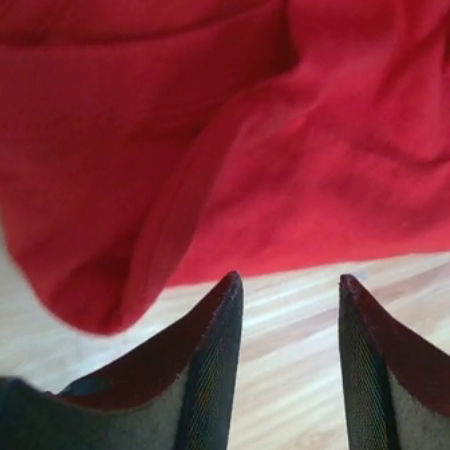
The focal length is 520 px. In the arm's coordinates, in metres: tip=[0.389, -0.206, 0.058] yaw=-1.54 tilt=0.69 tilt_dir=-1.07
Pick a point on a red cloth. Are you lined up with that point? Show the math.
Red cloth: pixel (190, 87)
Spot straight below the gripper: (234, 240)
Offset right in the picture ≈ -0.005 m
Offset up in the picture ≈ 0.048 m
Picture right, in the arm's axes = (cos(yaw), sin(yaw)) = (cos(-1.54), sin(-1.54)) = (0.031, -1.000)
Picture up, in the arm's axes = (-sin(yaw), cos(yaw)) = (1.000, 0.031)
Move = offset right × picture right + offset up × picture up = -0.005 × (0.031, -1.000) + 0.048 × (1.000, 0.031) = (0.048, 0.006) m
Goal = tip + move = (0.389, -0.206) + (0.048, 0.006) = (0.437, -0.200) m
Distance to move = √(0.048² + 0.006²) = 0.048 m
Lined up (within 0.02 m)? 0.048 ≥ 0.02, so no
